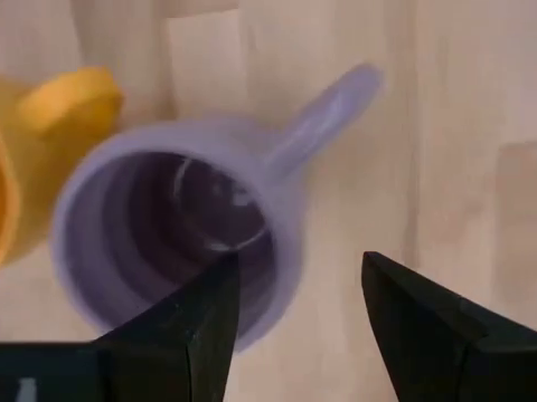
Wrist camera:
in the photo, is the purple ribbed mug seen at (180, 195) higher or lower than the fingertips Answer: Higher.
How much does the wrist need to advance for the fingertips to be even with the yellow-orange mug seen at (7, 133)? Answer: About 2.5 centimetres.
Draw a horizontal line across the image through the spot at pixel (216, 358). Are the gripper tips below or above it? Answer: Above.
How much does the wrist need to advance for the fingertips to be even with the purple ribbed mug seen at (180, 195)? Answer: About 10.8 centimetres.
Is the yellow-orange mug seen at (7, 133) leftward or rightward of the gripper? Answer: Left.
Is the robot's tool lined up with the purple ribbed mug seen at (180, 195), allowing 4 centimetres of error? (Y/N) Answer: N.
